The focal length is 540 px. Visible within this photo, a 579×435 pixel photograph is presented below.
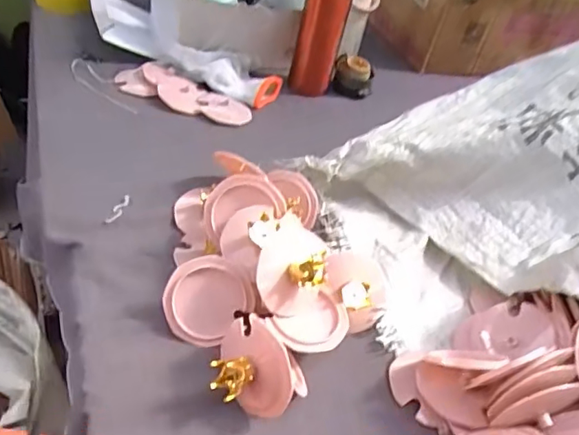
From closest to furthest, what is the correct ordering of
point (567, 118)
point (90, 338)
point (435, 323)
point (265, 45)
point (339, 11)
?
point (90, 338) → point (435, 323) → point (567, 118) → point (339, 11) → point (265, 45)

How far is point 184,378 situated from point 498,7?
91.1 centimetres

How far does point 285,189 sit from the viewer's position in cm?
57.1

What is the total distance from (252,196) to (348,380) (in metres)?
0.184

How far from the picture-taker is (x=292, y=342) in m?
0.444

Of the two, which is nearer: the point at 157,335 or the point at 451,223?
the point at 157,335

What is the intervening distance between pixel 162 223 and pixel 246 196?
0.118 m

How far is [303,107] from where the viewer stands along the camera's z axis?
0.858 metres

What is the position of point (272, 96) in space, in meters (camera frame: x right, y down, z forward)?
(-0.026, -0.185, 0.829)

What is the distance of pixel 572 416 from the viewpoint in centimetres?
41.5

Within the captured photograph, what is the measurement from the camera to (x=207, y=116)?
0.766 m

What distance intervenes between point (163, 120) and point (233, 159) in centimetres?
23.0

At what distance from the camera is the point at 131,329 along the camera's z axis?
459 millimetres

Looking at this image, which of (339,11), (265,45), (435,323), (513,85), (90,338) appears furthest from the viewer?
(265,45)

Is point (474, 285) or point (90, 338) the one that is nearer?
point (90, 338)

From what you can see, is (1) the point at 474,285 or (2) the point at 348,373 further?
(1) the point at 474,285

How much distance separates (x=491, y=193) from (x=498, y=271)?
4.21 inches

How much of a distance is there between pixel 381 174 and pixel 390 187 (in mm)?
20

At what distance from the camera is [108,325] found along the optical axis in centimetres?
45.9

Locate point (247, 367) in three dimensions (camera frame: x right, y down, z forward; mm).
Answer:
(-31, 110, 395)

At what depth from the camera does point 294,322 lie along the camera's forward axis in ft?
1.519

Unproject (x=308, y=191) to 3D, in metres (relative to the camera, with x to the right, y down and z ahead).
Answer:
(0.020, -0.028, 0.575)

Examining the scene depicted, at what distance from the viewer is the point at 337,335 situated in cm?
45.3
